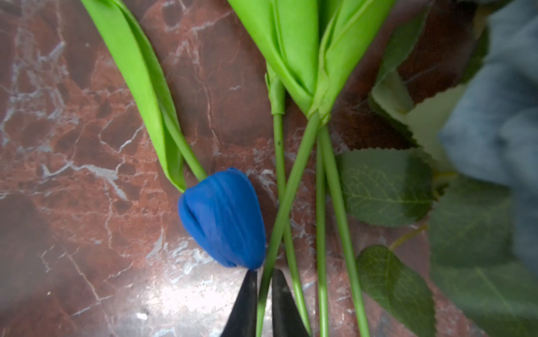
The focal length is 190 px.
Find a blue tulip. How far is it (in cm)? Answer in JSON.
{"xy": [219, 205], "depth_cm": 7.5}
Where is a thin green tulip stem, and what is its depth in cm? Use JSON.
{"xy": [333, 179], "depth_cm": 8.3}
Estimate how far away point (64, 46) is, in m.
0.104
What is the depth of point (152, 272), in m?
0.112
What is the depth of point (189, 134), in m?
0.105
